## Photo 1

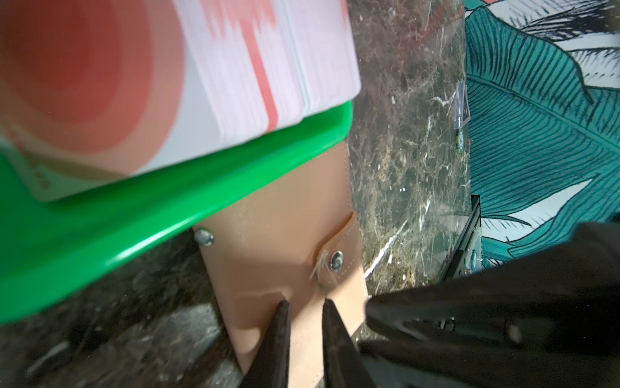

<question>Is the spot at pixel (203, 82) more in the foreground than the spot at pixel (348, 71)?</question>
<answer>Yep.</answer>
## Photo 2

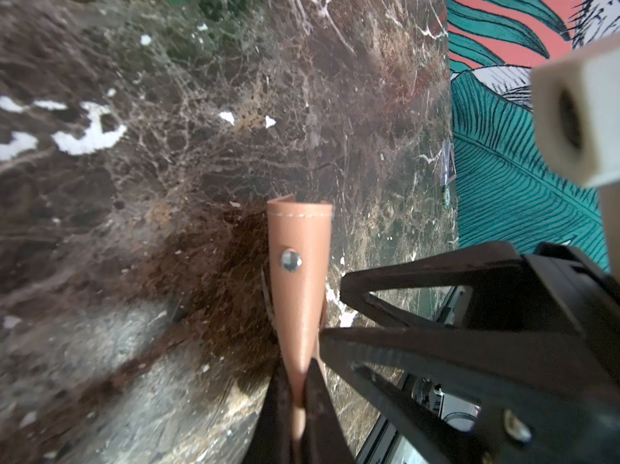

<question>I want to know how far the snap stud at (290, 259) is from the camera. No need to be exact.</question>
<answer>84 millimetres.</answer>
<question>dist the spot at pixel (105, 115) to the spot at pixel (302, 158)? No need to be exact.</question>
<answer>104 millimetres.</answer>
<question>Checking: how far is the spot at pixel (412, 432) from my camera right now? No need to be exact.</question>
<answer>91 millimetres.</answer>
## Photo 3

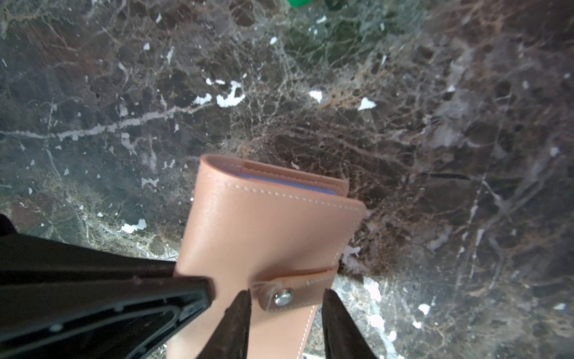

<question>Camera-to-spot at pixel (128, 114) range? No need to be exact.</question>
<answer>162 millimetres.</answer>
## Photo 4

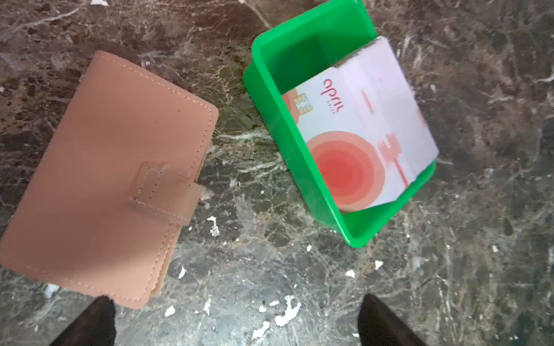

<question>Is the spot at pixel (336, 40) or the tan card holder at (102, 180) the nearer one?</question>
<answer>The tan card holder at (102, 180).</answer>
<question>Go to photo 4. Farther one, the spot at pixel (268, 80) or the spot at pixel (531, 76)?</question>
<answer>The spot at pixel (531, 76).</answer>
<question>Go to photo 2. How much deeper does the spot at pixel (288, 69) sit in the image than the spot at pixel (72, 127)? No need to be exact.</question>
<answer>76 millimetres.</answer>
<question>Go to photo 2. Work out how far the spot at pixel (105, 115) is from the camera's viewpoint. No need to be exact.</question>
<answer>85 millimetres.</answer>
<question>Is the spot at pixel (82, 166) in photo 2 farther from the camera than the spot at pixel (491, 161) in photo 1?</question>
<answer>Nope.</answer>
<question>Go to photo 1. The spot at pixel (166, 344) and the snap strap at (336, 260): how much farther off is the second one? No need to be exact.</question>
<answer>32 millimetres.</answer>
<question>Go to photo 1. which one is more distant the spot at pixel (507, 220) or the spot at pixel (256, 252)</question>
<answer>The spot at pixel (507, 220).</answer>
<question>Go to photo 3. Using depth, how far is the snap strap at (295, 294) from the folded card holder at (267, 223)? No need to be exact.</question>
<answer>35 millimetres.</answer>
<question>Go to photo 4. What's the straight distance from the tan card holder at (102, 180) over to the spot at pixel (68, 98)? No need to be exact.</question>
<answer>54 millimetres.</answer>
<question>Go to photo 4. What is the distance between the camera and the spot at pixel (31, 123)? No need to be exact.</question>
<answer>136 millimetres.</answer>
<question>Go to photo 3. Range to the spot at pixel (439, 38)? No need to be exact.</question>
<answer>98 millimetres.</answer>
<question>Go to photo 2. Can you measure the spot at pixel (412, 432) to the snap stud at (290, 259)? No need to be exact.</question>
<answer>68 millimetres.</answer>
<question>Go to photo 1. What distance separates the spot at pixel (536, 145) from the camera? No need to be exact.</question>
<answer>400 millimetres.</answer>
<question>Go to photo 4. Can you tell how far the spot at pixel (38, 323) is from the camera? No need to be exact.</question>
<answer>137 millimetres.</answer>
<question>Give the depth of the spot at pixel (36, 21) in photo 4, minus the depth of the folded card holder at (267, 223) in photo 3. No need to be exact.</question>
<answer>52 millimetres.</answer>
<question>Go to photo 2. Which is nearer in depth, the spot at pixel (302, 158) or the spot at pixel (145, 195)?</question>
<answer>The spot at pixel (145, 195).</answer>
